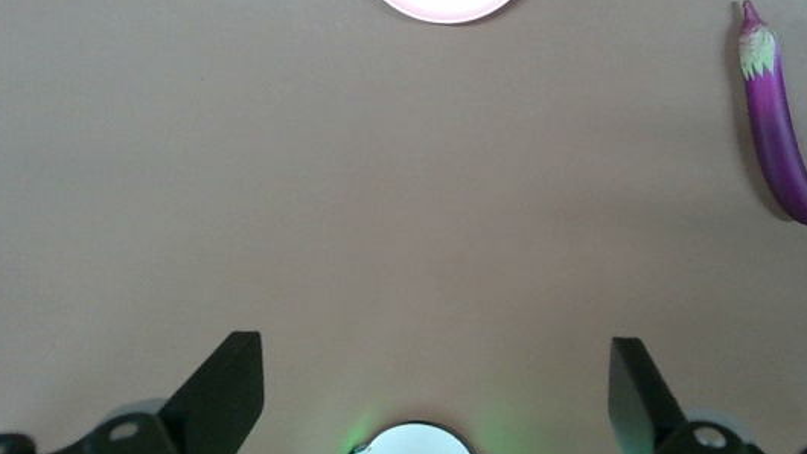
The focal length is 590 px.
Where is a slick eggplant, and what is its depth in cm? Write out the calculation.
Position in the image: (775, 140)
Edge pixels: (743, 8), (800, 221)
Size in the image = sqrt((800 - 743)^2 + (221 - 8)^2) = 220 px
Actual size ≈ 23.6 cm
Distance = focal length * actual size / size in the image = 590 * 23.6 / 220 = 63.3 cm
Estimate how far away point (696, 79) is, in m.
0.63
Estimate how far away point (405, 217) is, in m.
0.68
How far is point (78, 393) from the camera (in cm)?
75.4
